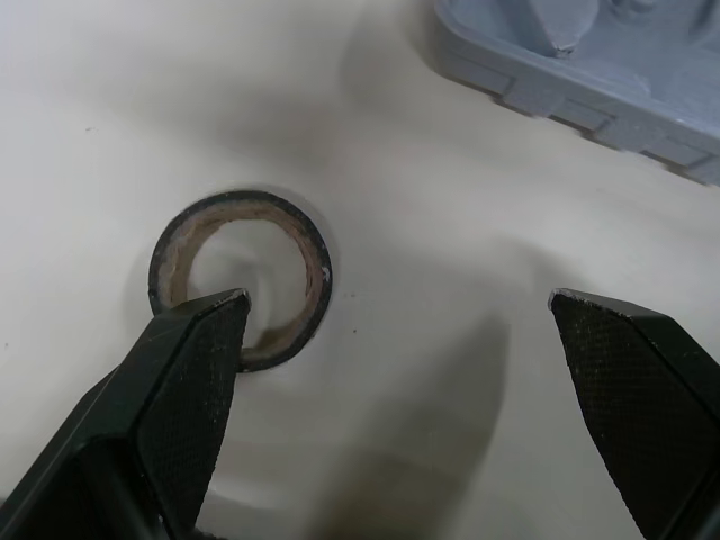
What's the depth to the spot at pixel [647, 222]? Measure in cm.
11 cm
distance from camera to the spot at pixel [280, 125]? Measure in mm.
114 mm
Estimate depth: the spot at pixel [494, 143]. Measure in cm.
12 cm
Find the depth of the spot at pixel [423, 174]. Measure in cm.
11 cm
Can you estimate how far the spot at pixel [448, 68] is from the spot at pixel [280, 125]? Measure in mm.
46 mm
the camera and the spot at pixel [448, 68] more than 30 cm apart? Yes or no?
no
